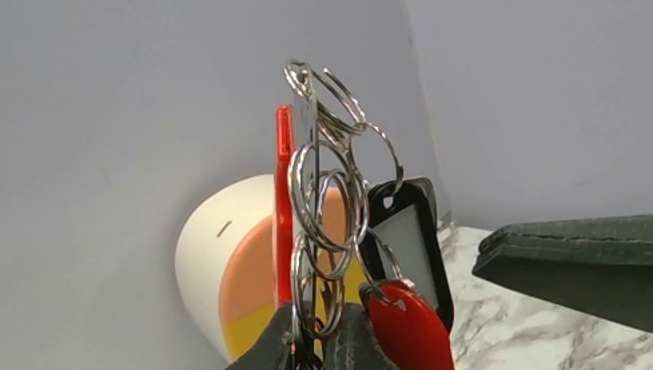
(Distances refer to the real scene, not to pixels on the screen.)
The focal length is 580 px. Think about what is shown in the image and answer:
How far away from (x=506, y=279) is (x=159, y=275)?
25.19 inches

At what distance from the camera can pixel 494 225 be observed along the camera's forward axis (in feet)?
3.24

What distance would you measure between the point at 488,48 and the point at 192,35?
42.1cm

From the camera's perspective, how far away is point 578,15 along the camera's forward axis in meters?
0.74

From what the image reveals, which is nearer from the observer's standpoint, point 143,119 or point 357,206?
point 357,206

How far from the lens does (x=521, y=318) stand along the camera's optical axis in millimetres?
703

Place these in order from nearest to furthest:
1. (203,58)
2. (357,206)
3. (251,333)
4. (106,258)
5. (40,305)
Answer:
(357,206), (251,333), (40,305), (106,258), (203,58)

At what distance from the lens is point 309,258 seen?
0.12m

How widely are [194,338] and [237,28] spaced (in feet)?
1.29

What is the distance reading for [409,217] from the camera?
0.14 metres

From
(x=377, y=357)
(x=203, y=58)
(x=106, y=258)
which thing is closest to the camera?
(x=377, y=357)

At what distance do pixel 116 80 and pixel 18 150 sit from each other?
0.412 feet

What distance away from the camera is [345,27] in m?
0.85

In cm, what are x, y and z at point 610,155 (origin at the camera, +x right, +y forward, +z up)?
(38.7, 77.7, 4.0)

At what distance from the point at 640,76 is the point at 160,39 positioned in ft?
1.88

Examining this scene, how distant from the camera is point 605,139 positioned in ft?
2.54

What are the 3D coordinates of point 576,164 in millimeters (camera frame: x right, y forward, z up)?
(359, 823, 28)

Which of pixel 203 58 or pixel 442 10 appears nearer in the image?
pixel 203 58

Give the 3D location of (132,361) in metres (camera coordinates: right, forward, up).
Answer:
(-0.236, 0.694, -0.215)

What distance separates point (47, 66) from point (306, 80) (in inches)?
21.86

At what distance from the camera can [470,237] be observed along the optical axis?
3.074ft

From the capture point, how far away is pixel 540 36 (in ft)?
2.58
